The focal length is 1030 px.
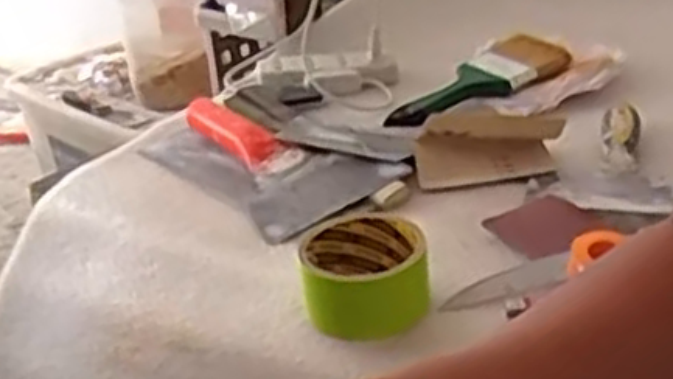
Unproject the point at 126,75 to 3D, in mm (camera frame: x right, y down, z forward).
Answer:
(-369, -201, 1866)

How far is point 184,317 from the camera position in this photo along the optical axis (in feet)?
2.518

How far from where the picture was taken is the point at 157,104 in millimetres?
1800

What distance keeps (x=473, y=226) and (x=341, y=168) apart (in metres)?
0.138

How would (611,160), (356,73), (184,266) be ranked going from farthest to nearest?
(356,73), (611,160), (184,266)

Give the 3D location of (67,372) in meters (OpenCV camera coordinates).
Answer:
(-0.207, 0.141, 0.811)

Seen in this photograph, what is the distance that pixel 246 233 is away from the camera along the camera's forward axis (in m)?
0.823

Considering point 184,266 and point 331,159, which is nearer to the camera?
point 184,266

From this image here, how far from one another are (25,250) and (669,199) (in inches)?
21.33

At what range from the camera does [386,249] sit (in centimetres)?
73.6

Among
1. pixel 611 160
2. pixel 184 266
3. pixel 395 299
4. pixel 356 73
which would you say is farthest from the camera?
pixel 356 73

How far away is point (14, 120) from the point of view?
98.55 inches

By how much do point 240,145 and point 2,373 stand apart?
27.2 cm

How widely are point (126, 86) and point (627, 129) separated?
3.756 ft

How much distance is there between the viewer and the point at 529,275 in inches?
28.57

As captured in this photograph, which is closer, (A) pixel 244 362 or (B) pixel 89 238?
(A) pixel 244 362

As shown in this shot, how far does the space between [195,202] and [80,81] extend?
1073 mm

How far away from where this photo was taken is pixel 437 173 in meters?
0.884

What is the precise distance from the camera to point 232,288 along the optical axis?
2.502 feet

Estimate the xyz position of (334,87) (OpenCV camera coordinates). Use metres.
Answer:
(-0.001, -0.106, 1.085)

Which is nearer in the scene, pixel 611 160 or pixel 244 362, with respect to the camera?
pixel 244 362

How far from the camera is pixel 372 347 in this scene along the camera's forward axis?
687 mm

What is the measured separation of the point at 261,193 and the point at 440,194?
5.92 inches
